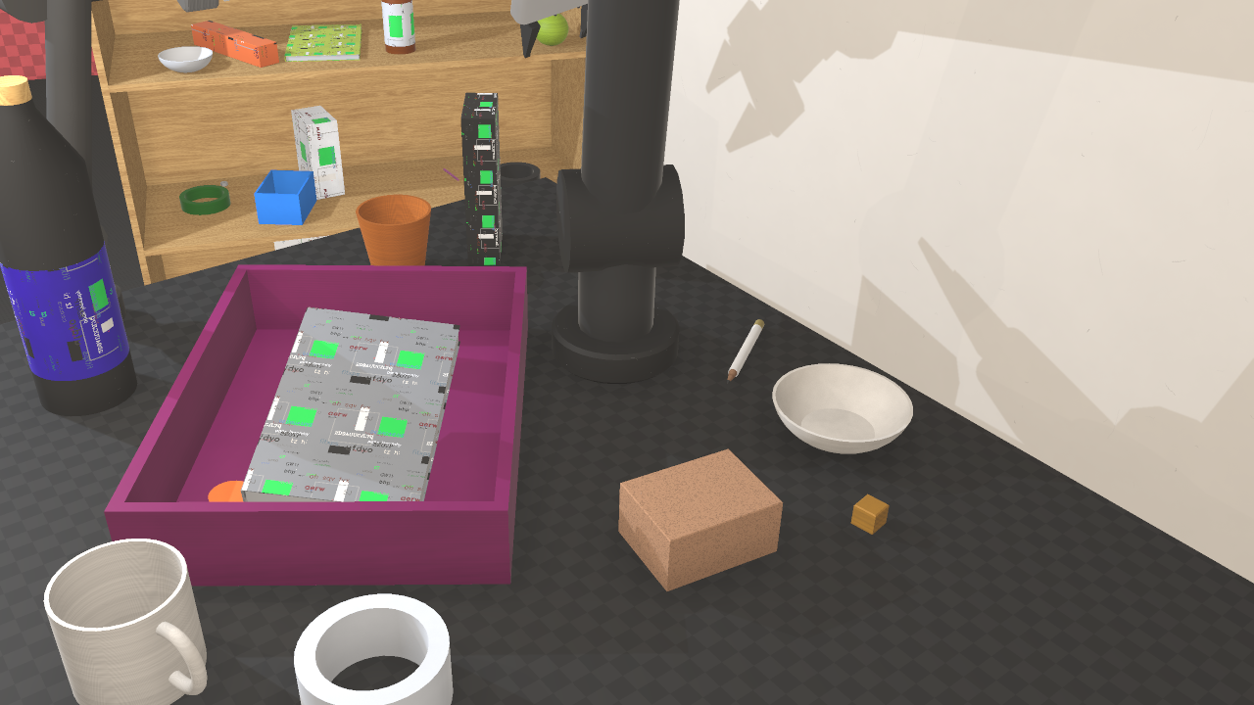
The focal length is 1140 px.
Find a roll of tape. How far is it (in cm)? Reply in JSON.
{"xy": [374, 637], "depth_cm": 82.3}
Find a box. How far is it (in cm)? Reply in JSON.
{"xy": [699, 518], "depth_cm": 89.4}
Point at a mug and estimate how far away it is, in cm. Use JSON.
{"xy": [134, 646], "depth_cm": 75.1}
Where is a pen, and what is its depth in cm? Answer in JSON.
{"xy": [745, 350], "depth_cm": 119.5}
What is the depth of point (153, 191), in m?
2.373
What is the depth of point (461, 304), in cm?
120.9
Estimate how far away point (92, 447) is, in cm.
103.6
